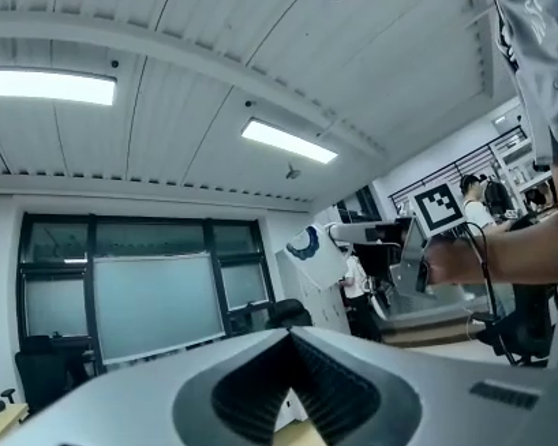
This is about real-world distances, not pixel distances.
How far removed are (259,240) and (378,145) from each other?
2707mm

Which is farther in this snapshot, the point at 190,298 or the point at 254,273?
the point at 254,273

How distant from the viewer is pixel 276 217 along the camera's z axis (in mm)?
3943

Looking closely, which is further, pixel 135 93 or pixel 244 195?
pixel 244 195

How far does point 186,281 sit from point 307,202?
2970mm

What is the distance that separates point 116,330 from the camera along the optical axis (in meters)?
1.993

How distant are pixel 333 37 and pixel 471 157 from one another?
7158 mm

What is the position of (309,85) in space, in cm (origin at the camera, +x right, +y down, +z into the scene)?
(28.3, -135.8, 177.7)

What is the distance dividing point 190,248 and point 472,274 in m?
3.407

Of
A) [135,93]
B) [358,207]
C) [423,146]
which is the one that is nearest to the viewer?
[135,93]

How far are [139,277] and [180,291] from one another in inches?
23.60

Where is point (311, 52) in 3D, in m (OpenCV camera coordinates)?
(0.265, -1.472, 1.450)

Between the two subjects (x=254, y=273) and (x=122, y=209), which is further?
(x=254, y=273)

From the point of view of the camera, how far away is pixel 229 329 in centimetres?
285.1

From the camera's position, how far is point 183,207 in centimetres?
287.7

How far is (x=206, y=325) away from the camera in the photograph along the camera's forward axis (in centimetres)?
273.0

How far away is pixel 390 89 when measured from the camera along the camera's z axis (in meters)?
1.936

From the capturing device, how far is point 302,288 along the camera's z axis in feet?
9.953

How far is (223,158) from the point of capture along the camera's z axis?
2552mm

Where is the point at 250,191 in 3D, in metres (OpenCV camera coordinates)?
(-0.503, -0.551, 3.547)

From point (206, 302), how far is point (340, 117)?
3.115m

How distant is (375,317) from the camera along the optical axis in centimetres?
272.3

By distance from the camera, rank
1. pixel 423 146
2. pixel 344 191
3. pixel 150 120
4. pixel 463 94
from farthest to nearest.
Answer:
pixel 344 191 → pixel 423 146 → pixel 463 94 → pixel 150 120
